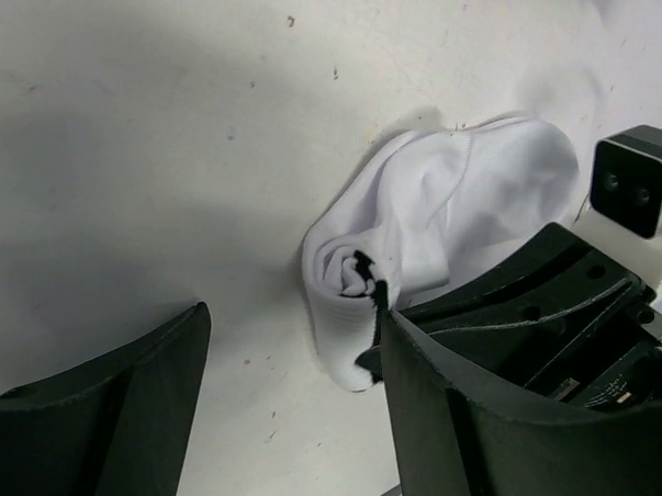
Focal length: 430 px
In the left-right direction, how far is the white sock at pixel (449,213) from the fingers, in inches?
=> 3.3 in to the right
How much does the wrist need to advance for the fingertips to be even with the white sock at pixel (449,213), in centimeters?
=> ~9.6 cm
